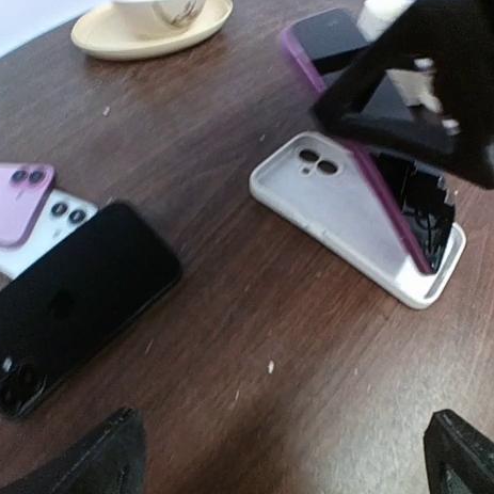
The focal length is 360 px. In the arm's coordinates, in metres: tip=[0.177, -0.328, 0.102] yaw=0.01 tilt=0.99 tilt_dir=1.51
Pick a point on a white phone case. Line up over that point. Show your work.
White phone case: at (53, 227)
Going straight down, the gripper lands at: (268, 442)
Error right in the image ≈ -0.152 m
Error up in the image ≈ 0.120 m
Image right, in the arm's axes = (cos(yaw), sin(yaw)) = (cos(0.01), sin(0.01)) = (1.000, 0.010)
Image up, in the arm's axes = (-sin(yaw), cos(yaw)) = (-0.010, 1.000)
Move = error right × image right + error up × image up = -0.152 × (1.000, 0.010) + 0.120 × (-0.010, 1.000) = (-0.153, 0.118) m
Target = tip + move = (0.177, -0.328) + (-0.153, 0.118) = (0.024, -0.210) m
Length of the move = √((-0.153)² + 0.118²) = 0.193 m
Already lined up (within 0.02 m)? 0.193 ≥ 0.02, so no
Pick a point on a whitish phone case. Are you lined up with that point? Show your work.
Whitish phone case: at (331, 205)
Going straight down, the gripper lands at: (268, 442)
Error right in the image ≈ 0.040 m
Error up in the image ≈ 0.154 m
Image right, in the arm's axes = (cos(yaw), sin(yaw)) = (cos(0.01), sin(0.01)) = (1.000, 0.010)
Image up, in the arm's axes = (-sin(yaw), cos(yaw)) = (-0.010, 1.000)
Move = error right × image right + error up × image up = 0.040 × (1.000, 0.010) + 0.154 × (-0.010, 1.000) = (0.038, 0.154) m
Target = tip + move = (0.177, -0.328) + (0.038, 0.154) = (0.215, -0.174) m
Length of the move = √(0.038² + 0.154²) = 0.159 m
Lined up (within 0.02 m)? 0.159 ≥ 0.02, so no
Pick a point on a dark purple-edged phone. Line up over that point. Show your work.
Dark purple-edged phone: at (321, 43)
Going straight down, the gripper lands at: (268, 442)
Error right in the image ≈ 0.011 m
Error up in the image ≈ 0.144 m
Image right, in the arm's axes = (cos(yaw), sin(yaw)) = (cos(0.01), sin(0.01)) = (1.000, 0.010)
Image up, in the arm's axes = (-sin(yaw), cos(yaw)) = (-0.010, 1.000)
Move = error right × image right + error up × image up = 0.011 × (1.000, 0.010) + 0.144 × (-0.010, 1.000) = (0.010, 0.144) m
Target = tip + move = (0.177, -0.328) + (0.010, 0.144) = (0.187, -0.184) m
Length of the move = √(0.010² + 0.144²) = 0.144 m
Already lined up (within 0.02 m)? 0.144 ≥ 0.02, so no
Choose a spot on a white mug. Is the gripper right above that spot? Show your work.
White mug: at (158, 9)
Going straight down, the gripper lands at: (268, 442)
Error right in the image ≈ -0.130 m
Error up in the image ≈ 0.365 m
Image right, in the arm's axes = (cos(yaw), sin(yaw)) = (cos(0.01), sin(0.01)) = (1.000, 0.010)
Image up, in the arm's axes = (-sin(yaw), cos(yaw)) = (-0.010, 1.000)
Move = error right × image right + error up × image up = -0.130 × (1.000, 0.010) + 0.365 × (-0.010, 1.000) = (-0.134, 0.364) m
Target = tip + move = (0.177, -0.328) + (-0.134, 0.364) = (0.043, 0.036) m
Length of the move = √((-0.134)² + 0.364²) = 0.388 m
Lined up (within 0.02 m)? 0.388 ≥ 0.02, so no
